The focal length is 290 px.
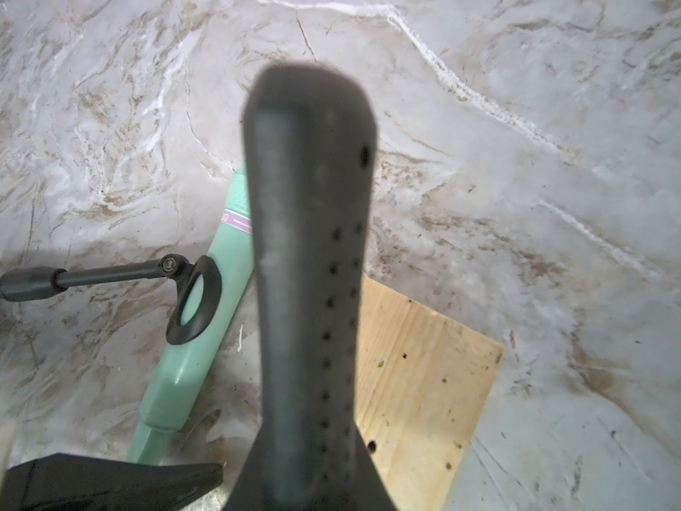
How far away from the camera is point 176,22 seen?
307 mm

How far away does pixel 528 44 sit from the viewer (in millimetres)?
226

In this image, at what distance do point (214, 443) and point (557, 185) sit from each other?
0.279 metres

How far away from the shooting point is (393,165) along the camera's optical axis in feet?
0.724

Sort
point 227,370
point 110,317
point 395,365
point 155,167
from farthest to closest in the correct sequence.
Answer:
point 155,167 → point 110,317 → point 227,370 → point 395,365

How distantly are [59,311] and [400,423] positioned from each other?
309 mm

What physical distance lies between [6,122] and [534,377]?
0.603m

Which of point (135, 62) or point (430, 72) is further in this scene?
point (135, 62)

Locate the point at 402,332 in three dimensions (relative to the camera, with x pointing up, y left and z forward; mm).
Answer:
(-37, -31, 153)

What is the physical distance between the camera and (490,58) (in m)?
0.229

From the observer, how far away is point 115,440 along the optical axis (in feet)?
0.667

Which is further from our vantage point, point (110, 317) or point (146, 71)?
point (146, 71)

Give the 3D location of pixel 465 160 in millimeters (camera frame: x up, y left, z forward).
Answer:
(62, -86, 213)

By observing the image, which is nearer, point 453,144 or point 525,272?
point 525,272

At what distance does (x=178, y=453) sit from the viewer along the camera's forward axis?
0.638 ft

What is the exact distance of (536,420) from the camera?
6.71 inches

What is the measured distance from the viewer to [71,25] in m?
0.347

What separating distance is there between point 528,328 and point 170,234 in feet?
0.895

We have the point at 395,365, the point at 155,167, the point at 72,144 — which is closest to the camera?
the point at 395,365

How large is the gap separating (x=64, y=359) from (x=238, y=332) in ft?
0.561

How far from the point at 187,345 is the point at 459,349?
15.9cm

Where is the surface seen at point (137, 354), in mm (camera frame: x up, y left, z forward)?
(-75, 167, 218)

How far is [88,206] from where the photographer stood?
26.4 cm
